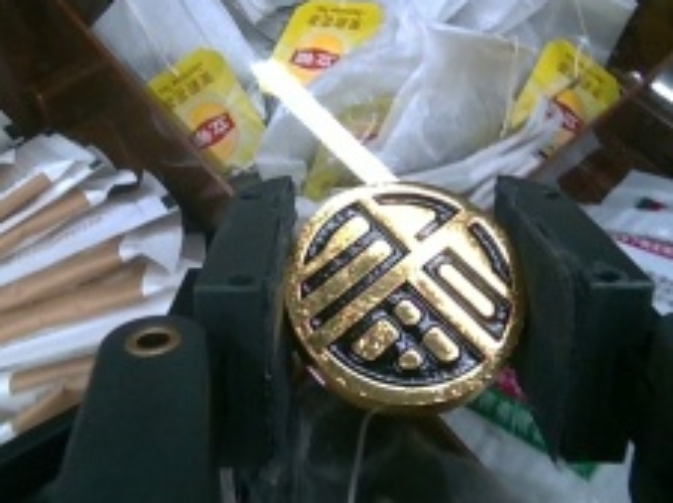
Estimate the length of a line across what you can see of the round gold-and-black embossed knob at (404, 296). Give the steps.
True size ≈ 2.9 cm
Edges: (404, 183), (404, 409)
Size in pixels = 409 − 183 = 226 px
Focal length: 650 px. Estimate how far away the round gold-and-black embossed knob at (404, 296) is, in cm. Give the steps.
Distance from the camera = focal length × true size ÷ size in pixels = 650 × 2.9 ÷ 226 = 8.3 cm
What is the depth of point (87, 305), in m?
0.13
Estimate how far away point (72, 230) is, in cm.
14.9
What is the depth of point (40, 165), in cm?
16.2
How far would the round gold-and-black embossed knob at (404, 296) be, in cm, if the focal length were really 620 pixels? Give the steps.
Distance from the camera = focal length × true size ÷ size in pixels = 620 × 2.9 ÷ 226 = 8.0 cm
